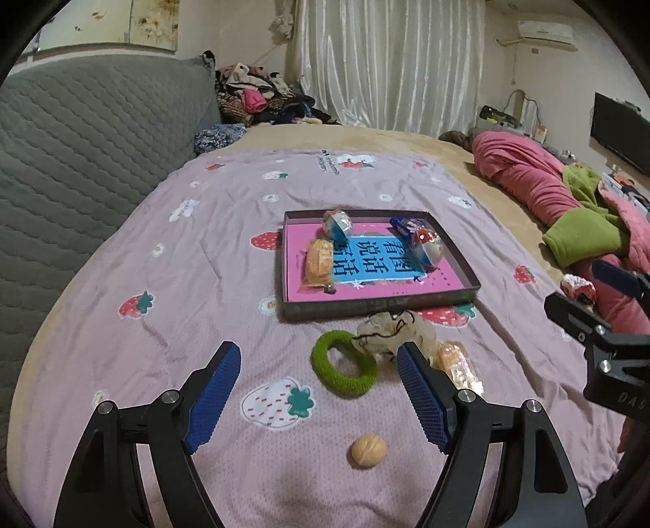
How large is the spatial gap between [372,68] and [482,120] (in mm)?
1483

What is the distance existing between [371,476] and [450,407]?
0.599 feet

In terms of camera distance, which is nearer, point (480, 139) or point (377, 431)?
point (377, 431)

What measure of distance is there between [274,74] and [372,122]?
1111 mm

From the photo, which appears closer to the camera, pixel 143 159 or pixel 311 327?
pixel 311 327

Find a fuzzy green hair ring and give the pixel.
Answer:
[343, 364]

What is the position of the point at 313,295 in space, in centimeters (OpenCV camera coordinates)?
(-1.2, 2.5, 35.6)

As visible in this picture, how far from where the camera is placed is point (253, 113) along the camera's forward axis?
4.642 ft

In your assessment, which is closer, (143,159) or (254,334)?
(254,334)

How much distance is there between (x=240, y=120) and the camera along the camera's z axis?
1.37 m

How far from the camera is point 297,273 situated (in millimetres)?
386

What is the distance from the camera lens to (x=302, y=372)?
0.27m

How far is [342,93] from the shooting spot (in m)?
1.95

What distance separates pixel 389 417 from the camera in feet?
0.74

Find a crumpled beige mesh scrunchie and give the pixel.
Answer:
[390,329]

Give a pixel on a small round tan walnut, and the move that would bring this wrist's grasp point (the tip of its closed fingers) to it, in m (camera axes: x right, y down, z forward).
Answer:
(369, 451), offset (0.043, 0.119, 0.051)

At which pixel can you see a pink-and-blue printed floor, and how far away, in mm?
(386,260), 416 mm

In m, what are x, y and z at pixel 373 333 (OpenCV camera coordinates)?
(0.050, 0.053, 0.234)

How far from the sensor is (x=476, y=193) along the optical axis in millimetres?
692

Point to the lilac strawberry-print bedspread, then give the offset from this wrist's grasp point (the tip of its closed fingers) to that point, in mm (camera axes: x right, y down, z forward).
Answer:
(171, 284), offset (-236, -24, 215)

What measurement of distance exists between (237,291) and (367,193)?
0.40 m

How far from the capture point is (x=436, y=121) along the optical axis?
89.60 inches
